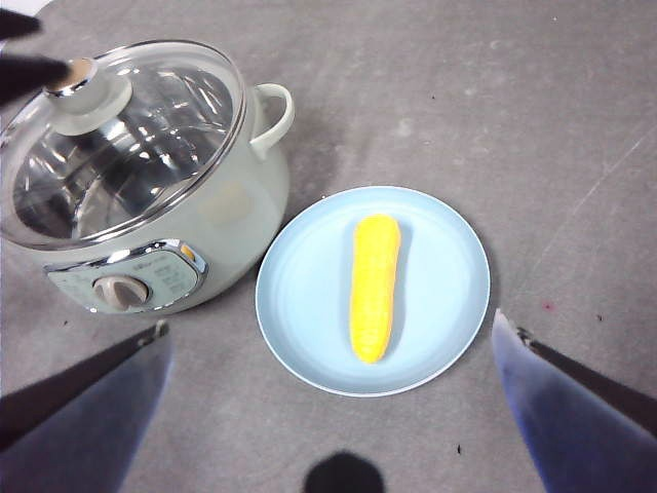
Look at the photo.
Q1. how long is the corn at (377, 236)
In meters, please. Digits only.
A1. 0.131

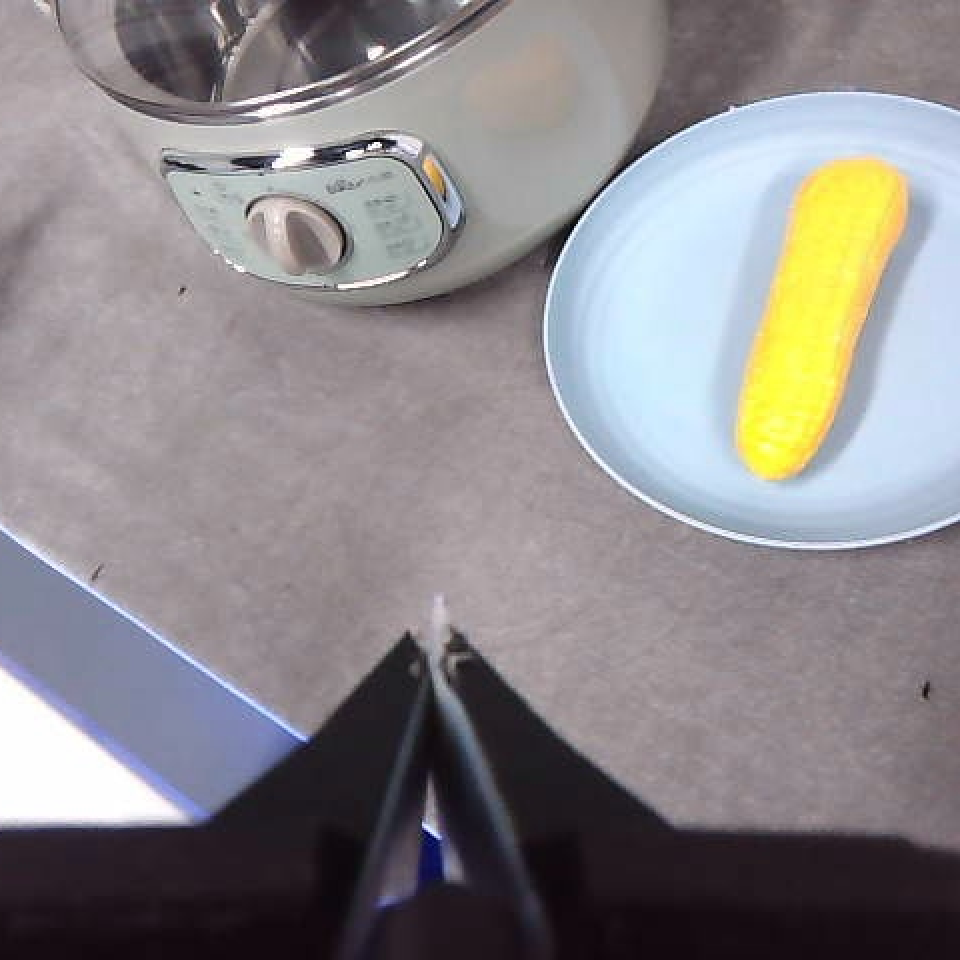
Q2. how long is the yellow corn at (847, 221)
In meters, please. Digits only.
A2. 0.130

